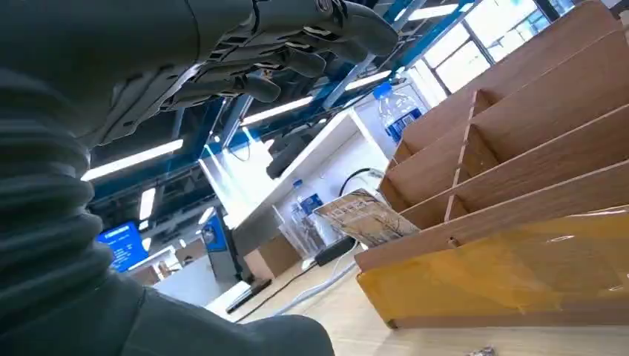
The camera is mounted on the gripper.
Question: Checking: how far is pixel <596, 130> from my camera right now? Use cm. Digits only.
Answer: 15.0

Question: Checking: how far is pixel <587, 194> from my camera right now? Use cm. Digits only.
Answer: 13.9

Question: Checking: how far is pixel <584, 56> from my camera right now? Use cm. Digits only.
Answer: 19.6

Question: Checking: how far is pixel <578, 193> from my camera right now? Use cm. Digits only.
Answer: 14.1

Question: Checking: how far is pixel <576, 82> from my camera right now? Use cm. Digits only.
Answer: 20.5

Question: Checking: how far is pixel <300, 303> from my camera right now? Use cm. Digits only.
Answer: 51.9

